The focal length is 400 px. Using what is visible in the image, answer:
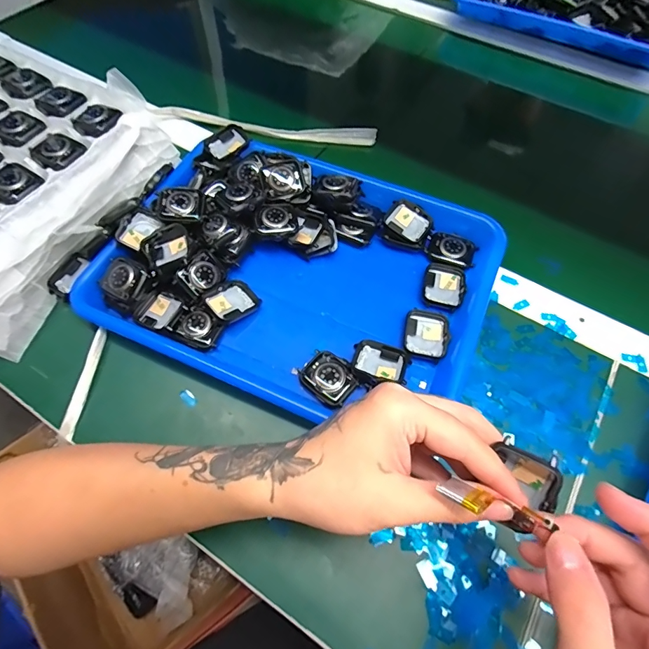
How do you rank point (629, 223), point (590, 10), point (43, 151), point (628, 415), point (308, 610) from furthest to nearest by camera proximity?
point (629, 223)
point (590, 10)
point (43, 151)
point (628, 415)
point (308, 610)

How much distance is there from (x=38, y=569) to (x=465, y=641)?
27.3 centimetres

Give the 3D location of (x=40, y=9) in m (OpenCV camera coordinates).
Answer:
(-0.455, -0.504, 0.642)

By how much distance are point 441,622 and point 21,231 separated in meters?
0.436

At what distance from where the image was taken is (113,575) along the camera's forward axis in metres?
0.823

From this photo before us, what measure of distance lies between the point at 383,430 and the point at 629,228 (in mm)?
1062

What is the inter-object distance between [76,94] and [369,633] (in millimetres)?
529

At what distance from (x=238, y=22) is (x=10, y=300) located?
79.4cm

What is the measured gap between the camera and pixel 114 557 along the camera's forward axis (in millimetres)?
837

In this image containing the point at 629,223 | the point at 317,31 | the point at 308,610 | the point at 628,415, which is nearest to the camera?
the point at 308,610

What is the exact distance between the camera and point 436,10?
2.027ft

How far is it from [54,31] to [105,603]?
1.082 meters

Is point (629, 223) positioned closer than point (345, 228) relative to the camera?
No

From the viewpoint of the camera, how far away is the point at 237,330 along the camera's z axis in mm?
360

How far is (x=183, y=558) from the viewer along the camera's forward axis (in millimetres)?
842

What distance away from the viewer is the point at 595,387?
0.334 meters

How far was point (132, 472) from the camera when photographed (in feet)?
0.776

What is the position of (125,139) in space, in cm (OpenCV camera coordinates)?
(-19.0, -17.7, 38.2)

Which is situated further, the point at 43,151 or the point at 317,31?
the point at 317,31

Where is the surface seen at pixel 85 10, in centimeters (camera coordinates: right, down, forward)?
(-40.9, -53.9, 68.7)

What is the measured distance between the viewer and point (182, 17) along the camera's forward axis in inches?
31.41

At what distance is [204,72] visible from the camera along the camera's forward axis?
34.92 inches
